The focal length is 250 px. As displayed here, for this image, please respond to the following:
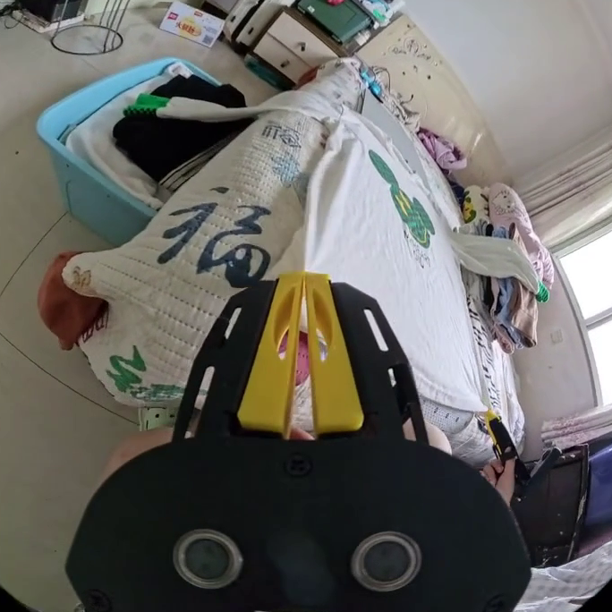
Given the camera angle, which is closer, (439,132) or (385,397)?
(385,397)

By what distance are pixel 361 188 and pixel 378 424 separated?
0.428m

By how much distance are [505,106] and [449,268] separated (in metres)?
2.423

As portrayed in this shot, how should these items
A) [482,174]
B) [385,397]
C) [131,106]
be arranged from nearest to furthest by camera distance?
1. [385,397]
2. [131,106]
3. [482,174]

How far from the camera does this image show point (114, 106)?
0.375 metres

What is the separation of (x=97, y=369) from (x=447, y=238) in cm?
98.2

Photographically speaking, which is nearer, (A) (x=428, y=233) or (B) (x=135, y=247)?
(B) (x=135, y=247)

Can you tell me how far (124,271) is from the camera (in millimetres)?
171

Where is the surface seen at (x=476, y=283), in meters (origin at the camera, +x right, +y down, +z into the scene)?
(0.612, -0.063, 0.780)

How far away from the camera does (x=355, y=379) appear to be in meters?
0.076

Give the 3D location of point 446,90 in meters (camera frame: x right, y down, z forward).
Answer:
(1.277, -1.842, 1.466)

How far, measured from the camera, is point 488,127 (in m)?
1.642

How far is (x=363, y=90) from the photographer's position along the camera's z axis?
3.393 ft

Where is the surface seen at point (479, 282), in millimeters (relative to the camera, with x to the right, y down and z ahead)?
(627, -66, 783)

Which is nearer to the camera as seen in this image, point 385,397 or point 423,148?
point 385,397

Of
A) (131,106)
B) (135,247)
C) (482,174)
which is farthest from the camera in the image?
(482,174)

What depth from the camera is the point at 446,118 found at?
1670mm

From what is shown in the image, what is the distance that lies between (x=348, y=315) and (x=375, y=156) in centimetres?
61.6

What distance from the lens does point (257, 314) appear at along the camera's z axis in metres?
0.095

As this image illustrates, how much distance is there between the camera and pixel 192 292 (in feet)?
0.586

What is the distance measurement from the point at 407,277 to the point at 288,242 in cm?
25.8

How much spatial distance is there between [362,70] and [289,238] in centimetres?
181.7

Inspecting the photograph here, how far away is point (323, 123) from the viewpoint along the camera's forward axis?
444mm
